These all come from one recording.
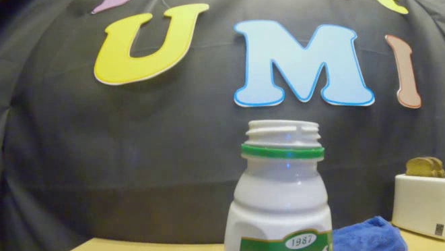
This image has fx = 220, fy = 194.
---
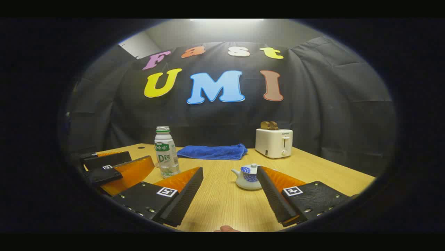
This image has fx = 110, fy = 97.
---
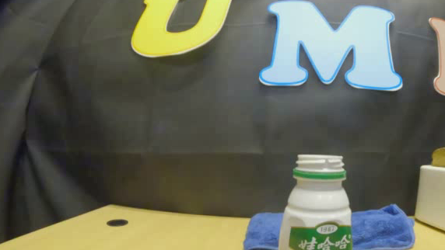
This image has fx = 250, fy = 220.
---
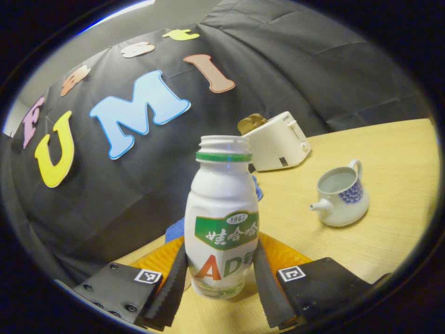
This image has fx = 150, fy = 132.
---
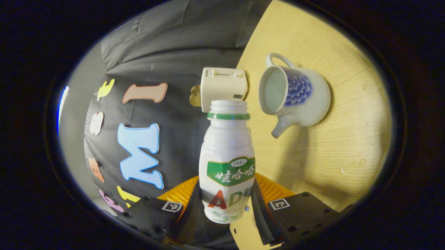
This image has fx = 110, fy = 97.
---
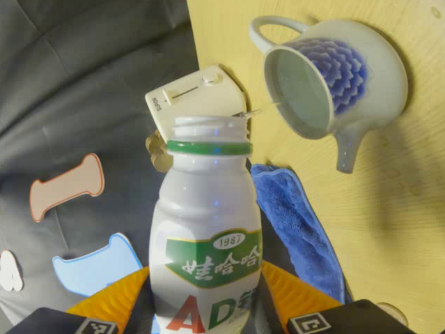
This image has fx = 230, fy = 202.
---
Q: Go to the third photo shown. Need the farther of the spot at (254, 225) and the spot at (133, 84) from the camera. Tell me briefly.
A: The spot at (133, 84), it's more distant.
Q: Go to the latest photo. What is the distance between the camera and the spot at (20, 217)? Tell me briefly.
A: About 55.7 cm.
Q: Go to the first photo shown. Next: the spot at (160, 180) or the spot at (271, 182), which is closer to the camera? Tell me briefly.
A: Looks like the spot at (271, 182).
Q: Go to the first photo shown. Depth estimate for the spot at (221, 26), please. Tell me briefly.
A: It's roughly 59.4 cm from the lens.
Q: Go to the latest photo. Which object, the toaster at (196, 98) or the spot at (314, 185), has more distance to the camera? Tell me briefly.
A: The more distant is the toaster at (196, 98).
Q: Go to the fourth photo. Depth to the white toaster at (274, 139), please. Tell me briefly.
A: I'd estimate 44.1 cm.
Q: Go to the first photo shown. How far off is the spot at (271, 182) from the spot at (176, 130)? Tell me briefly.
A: Roughly 49.9 cm.
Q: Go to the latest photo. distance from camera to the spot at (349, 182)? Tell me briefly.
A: Somewhere near 23.1 cm.
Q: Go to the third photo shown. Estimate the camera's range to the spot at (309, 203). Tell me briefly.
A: It's roughly 15.6 cm from the lens.
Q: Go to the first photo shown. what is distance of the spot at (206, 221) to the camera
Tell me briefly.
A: It's about 52.7 cm away.
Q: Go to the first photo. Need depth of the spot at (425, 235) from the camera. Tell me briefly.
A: Maybe 30.8 cm.
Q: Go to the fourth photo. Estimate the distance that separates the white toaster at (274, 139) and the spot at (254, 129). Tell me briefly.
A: 11.2 cm
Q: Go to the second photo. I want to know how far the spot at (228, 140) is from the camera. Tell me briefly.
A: About 70.0 cm.
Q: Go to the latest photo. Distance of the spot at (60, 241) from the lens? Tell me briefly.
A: That's 53.4 cm.
